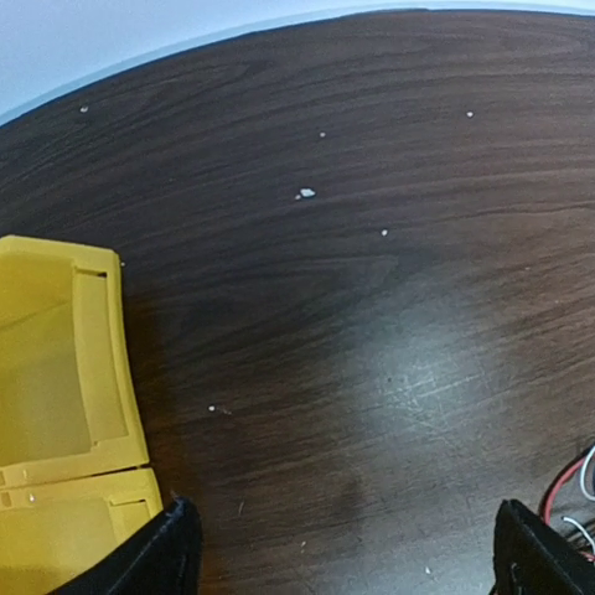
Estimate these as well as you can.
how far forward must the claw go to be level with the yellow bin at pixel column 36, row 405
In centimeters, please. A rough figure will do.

11

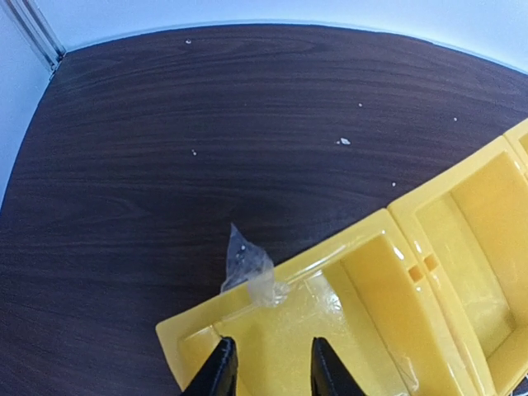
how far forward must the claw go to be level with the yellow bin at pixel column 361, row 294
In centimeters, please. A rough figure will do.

8

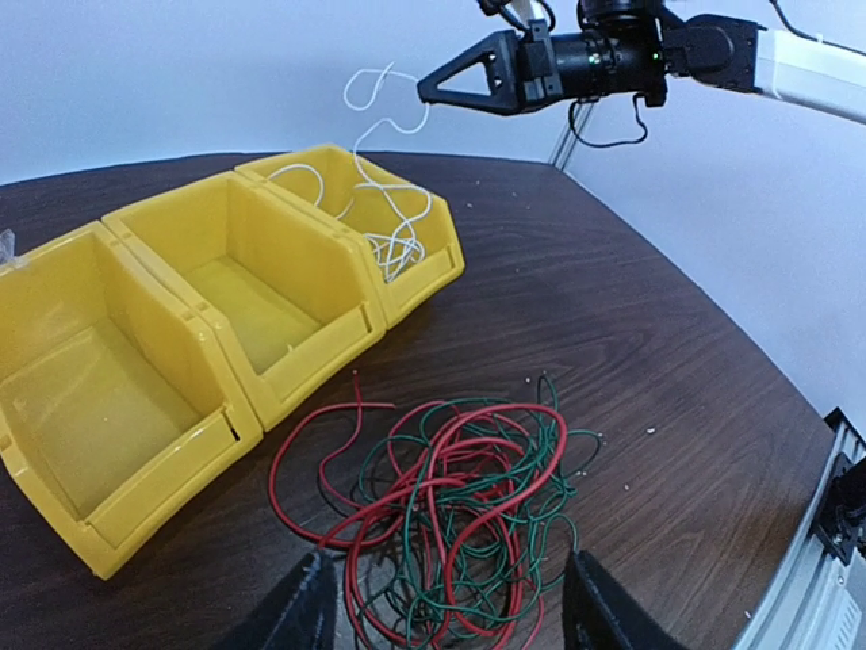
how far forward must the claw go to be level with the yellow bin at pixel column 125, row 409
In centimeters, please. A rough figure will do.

13

